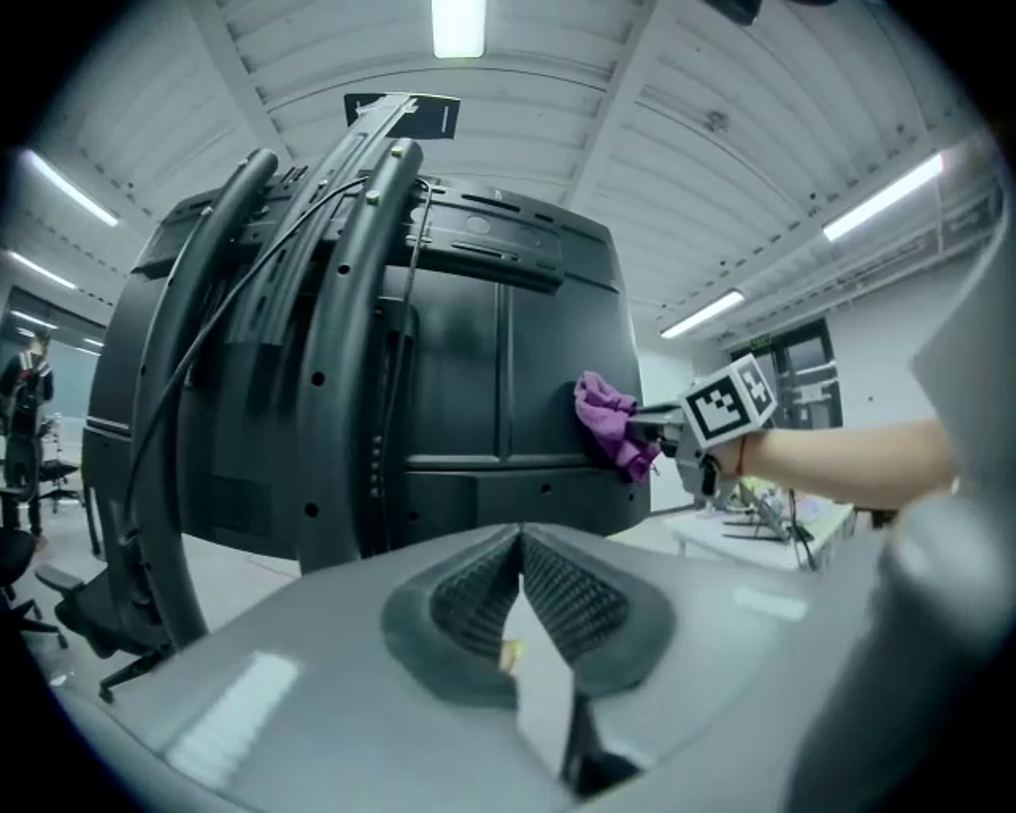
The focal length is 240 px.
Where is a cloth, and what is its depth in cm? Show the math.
Location: (600, 407)
Opposite edges: (581, 376), (650, 466)
Apparent span = √((650 - 581)² + (466 - 376)²) = 113 px
Actual span ≈ 16.8 cm
Depth = focal length · actual span / apparent span = 240 · 16.8 / 113 = 35.7 cm
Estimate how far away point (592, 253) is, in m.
0.448
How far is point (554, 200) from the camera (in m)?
1.471
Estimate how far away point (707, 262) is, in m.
1.876
